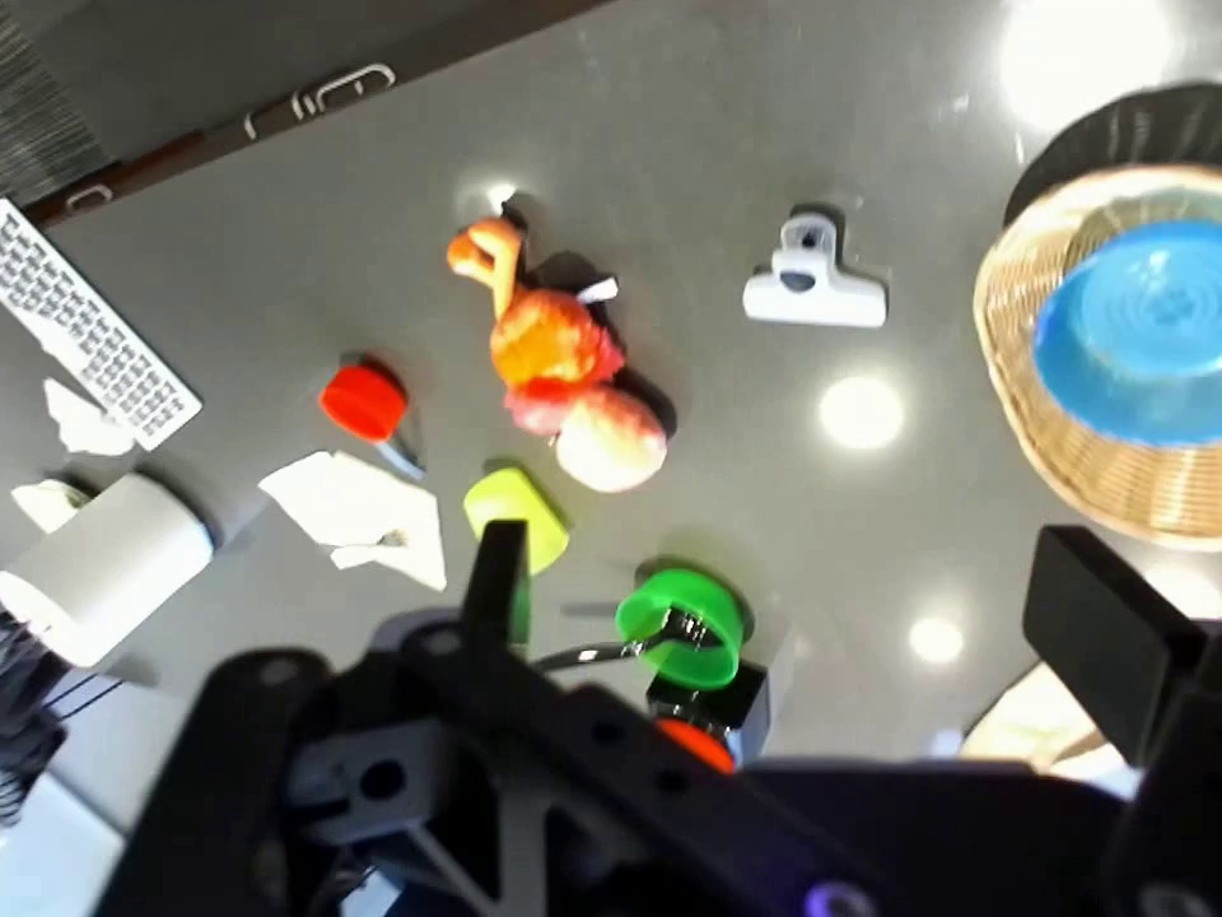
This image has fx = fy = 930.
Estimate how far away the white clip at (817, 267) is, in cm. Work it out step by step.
Real span: about 6.8 cm
Edges: (814, 324), (820, 215)
Span in pixels = sqrt((820 - 814)^2 + (324 - 215)^2) = 109 px
Distance from the camera = focal length * real span / span in pixels = 930 * 6.8 / 109 = 58.0 cm
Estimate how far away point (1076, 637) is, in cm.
14.7
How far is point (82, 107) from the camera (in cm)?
206.1
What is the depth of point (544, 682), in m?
0.104
